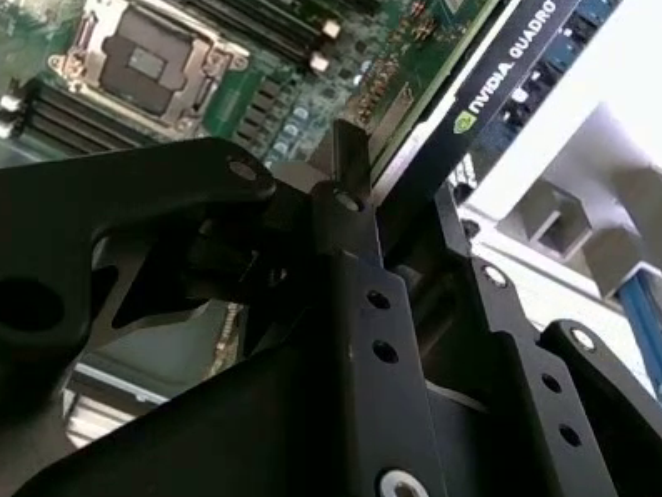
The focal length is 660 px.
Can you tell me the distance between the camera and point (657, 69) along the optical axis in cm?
37.6

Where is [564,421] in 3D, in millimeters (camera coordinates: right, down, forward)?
(30, 22, 84)

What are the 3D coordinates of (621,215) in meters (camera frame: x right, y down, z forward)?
(0.195, -0.022, 0.433)

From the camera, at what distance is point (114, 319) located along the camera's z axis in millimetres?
95

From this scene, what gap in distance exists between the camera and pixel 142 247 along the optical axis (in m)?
0.092

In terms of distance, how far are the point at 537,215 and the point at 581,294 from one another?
0.105 m

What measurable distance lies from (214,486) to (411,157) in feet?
0.262

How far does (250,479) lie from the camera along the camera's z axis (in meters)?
0.068

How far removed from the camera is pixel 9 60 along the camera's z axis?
1.263ft

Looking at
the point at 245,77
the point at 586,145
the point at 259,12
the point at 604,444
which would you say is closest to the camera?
the point at 604,444

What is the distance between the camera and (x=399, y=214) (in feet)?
0.443

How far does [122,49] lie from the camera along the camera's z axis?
37.4 centimetres

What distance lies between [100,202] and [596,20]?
0.201m

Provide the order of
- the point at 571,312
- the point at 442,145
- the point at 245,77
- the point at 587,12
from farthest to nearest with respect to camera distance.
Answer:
the point at 571,312 → the point at 245,77 → the point at 587,12 → the point at 442,145

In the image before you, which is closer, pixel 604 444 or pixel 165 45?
pixel 604 444

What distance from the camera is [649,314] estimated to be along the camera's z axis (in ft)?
1.281

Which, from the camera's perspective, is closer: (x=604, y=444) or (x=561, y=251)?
(x=604, y=444)

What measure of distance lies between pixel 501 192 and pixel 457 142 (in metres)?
0.122

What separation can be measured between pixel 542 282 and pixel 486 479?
0.418m

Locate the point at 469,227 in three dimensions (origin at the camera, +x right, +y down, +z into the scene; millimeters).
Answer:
(53, -8, 251)

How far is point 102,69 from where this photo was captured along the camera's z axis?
0.380 metres

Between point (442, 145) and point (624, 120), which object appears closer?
point (442, 145)

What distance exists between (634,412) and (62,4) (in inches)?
14.43
